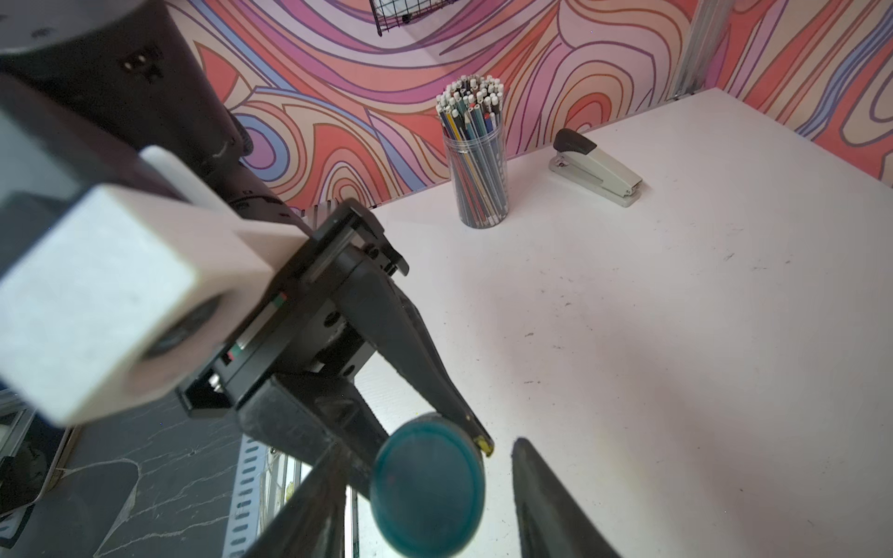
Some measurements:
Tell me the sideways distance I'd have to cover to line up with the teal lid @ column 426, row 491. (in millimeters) Left by 2 millimetres
